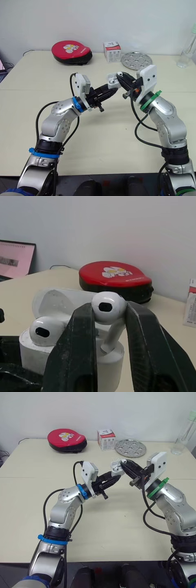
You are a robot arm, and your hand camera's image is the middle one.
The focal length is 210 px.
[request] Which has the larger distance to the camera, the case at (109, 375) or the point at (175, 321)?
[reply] the point at (175, 321)
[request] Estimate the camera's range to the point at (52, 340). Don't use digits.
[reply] one hundred six millimetres
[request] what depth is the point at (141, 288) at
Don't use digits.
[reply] five hundred sixty millimetres
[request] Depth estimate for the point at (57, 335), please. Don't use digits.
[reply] one hundred seven millimetres
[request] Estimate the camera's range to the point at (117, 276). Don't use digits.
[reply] six hundred two millimetres
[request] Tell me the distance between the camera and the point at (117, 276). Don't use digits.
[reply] six hundred two millimetres
